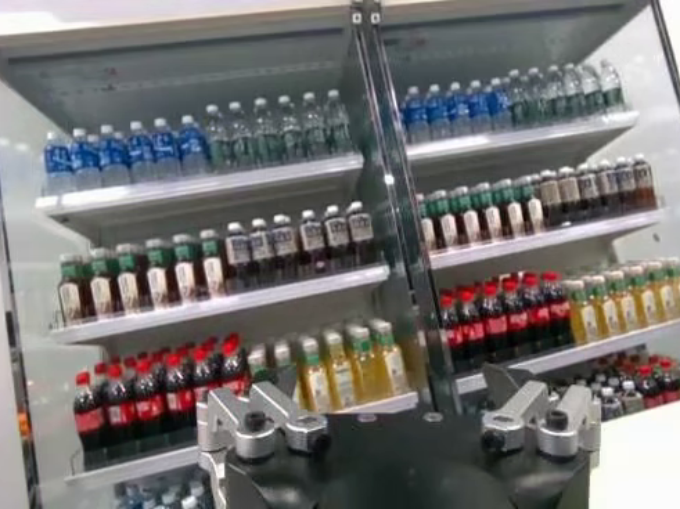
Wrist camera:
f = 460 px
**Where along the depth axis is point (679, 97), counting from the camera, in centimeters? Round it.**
138 cm

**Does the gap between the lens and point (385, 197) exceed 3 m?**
No

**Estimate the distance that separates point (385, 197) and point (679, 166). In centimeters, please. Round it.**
100 cm

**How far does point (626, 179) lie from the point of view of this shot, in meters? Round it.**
1.48 m

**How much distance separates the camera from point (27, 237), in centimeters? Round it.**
117 cm

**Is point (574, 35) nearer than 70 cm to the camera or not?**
No

